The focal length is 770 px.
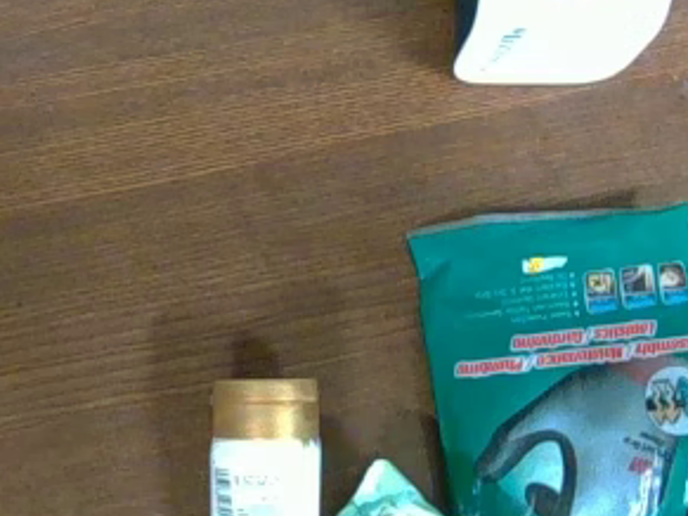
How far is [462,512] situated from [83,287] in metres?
0.21

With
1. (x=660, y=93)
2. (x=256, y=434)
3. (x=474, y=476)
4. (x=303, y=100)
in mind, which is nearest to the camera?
(x=256, y=434)

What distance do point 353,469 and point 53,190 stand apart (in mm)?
202

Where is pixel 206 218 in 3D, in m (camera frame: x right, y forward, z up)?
(-0.069, 0.381, 0.019)

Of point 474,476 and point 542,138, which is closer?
point 474,476

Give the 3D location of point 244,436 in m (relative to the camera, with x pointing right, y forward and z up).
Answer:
(-0.043, 0.326, -0.077)

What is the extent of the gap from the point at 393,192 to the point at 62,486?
0.716 feet

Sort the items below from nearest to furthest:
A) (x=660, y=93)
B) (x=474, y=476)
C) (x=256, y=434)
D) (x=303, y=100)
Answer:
(x=256, y=434), (x=474, y=476), (x=303, y=100), (x=660, y=93)

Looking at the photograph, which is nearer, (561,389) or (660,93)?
(561,389)

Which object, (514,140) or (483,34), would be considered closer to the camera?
(483,34)

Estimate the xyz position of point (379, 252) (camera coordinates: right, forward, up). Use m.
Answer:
(0.017, 0.394, 0.003)

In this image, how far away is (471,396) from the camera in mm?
374

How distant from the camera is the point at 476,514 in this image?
36.9cm

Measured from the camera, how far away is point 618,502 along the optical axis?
0.37 metres

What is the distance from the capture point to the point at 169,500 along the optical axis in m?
0.36

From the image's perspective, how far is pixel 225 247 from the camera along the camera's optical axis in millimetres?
380

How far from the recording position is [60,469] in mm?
349

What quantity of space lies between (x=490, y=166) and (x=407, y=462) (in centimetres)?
15.7

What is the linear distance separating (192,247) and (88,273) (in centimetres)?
5.3

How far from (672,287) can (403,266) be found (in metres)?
0.13

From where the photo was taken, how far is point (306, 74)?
402 millimetres

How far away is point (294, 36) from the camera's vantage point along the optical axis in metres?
0.40

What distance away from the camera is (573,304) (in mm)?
381
